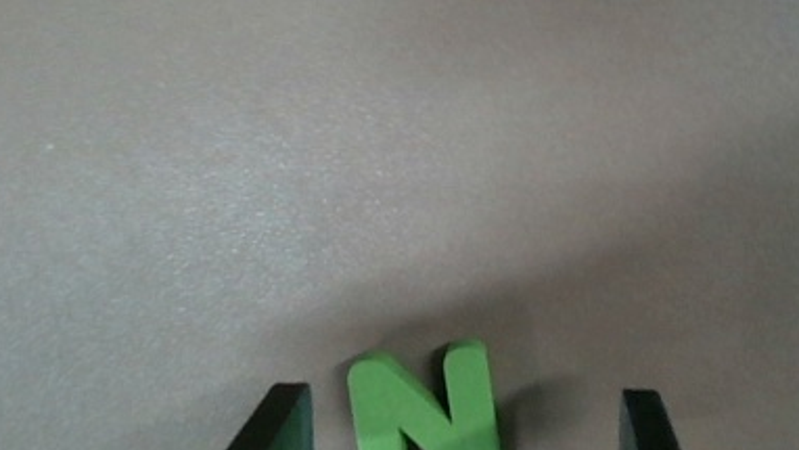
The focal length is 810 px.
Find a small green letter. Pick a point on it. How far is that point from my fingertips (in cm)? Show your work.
Where the fingertips would meet: at (464, 447), depth ~ 16.4 cm
Small green letter: at (394, 409), depth ~ 17.1 cm
Forward = object depth - fingertip depth = 17.1 - 16.4 = 0.7 cm
Right of the fingertips ~ -1.5 cm
Down from the fingertips ~ -0.6 cm
Straight-line distance = sqrt(forward**2 + right**2 + down**2) = sqrt(0.7**2 + (-1.5)**2 + (-0.6)**2) = 1.8 cm
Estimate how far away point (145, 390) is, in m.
0.178
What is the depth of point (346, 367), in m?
0.178
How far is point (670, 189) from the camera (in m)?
0.175
